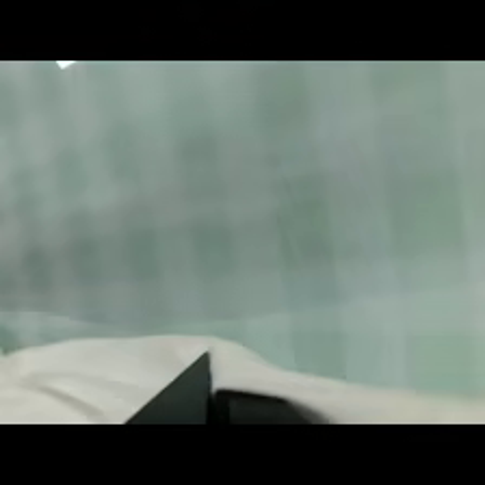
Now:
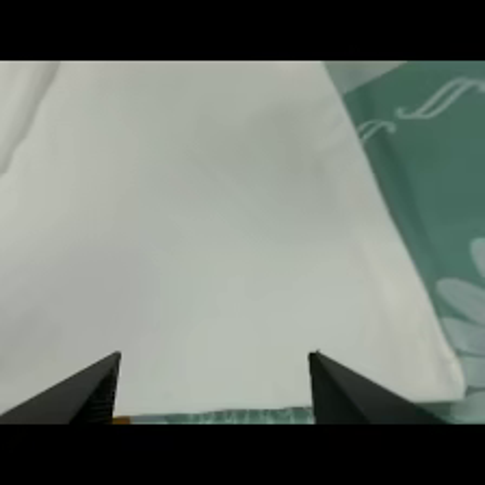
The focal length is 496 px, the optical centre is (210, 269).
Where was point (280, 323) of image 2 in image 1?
out of view
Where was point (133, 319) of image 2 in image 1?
out of view
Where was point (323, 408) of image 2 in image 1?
on the gripper
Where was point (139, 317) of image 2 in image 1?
out of view
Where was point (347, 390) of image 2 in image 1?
on the gripper
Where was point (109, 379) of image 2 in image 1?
on the gripper
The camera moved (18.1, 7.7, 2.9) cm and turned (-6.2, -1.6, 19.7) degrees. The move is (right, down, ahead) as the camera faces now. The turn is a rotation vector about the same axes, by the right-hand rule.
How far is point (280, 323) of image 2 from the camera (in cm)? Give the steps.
Match in image 1: out of view, so can't triangulate
Depth ≈ 28.0 cm
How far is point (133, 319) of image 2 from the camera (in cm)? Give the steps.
Match in image 1: out of view, so can't triangulate
Depth ≈ 35.4 cm
